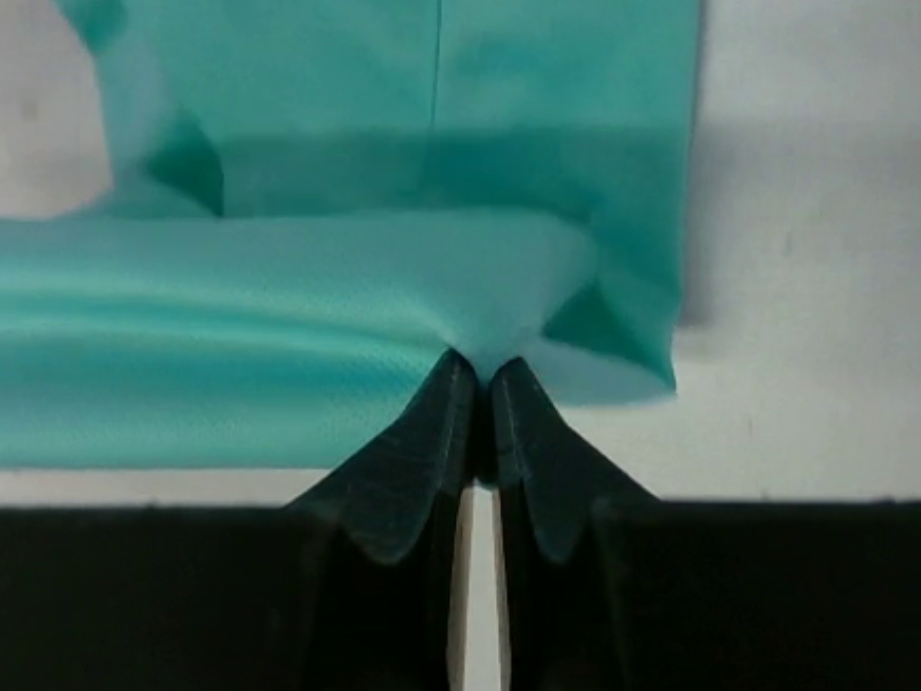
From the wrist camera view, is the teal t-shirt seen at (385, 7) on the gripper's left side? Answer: Yes.
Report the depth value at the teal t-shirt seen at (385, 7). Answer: Depth: 0.272 m.
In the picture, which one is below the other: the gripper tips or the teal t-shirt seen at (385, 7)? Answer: The gripper tips appear below the teal t-shirt seen at (385, 7) in the picture.
